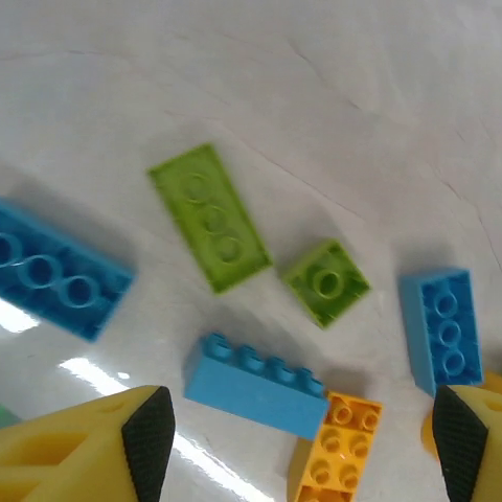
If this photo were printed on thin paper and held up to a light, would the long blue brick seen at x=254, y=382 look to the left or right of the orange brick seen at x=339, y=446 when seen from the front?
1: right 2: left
2
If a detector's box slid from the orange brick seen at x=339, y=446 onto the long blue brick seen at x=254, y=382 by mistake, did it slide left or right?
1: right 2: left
2
